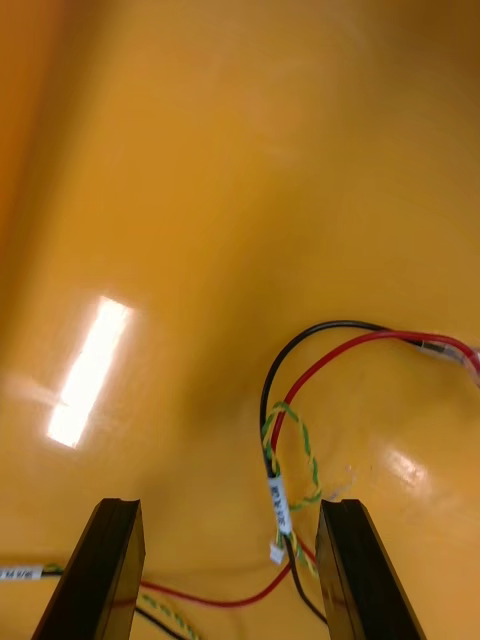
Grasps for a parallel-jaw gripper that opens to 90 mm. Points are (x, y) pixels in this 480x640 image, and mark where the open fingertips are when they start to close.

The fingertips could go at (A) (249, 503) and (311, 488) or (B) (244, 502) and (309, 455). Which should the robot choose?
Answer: A

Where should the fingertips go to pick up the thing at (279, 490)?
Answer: [[240, 505], [321, 494]]

